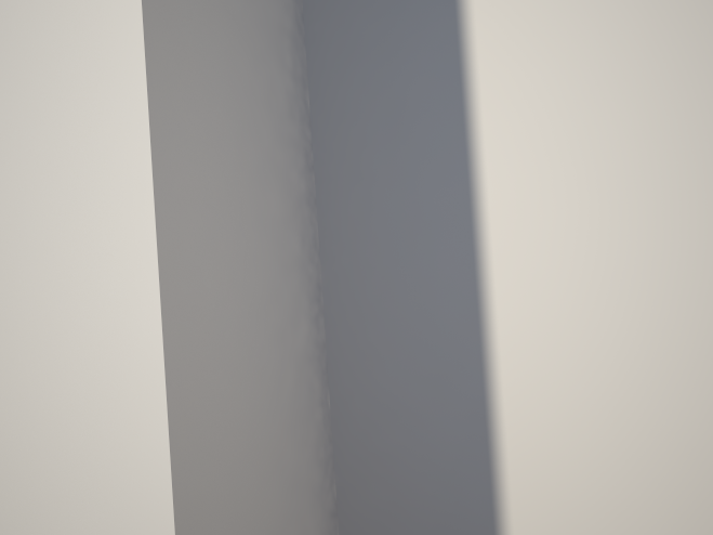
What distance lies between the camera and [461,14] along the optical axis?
2.36 feet

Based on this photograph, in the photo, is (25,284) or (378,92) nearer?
(25,284)

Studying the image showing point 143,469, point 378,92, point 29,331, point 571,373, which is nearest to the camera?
point 143,469

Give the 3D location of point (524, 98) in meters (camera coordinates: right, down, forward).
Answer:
(0.12, -0.12, 0.70)

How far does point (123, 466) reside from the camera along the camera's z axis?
0.59m

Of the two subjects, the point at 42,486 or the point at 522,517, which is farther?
the point at 522,517

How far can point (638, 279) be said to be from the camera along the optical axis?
660 mm

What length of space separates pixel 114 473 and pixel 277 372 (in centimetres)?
15

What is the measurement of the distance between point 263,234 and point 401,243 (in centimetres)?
11

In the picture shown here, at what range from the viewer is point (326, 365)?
0.76 m

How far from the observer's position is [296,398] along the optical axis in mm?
719

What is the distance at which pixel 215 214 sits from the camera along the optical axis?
643 millimetres

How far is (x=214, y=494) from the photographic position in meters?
0.62

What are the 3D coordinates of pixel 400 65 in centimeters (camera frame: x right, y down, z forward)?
(3, -16, 74)

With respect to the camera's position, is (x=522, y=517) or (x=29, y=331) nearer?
(x=29, y=331)

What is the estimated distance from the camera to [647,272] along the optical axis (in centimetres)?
66

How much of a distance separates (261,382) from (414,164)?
20 centimetres

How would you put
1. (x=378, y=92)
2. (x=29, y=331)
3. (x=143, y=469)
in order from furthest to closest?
(x=378, y=92)
(x=29, y=331)
(x=143, y=469)

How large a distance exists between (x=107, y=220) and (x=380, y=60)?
0.26 meters

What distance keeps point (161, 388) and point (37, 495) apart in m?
0.13

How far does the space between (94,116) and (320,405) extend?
0.94 ft

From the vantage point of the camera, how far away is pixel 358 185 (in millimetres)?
755

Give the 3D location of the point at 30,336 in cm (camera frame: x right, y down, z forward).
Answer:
(-22, 5, 63)
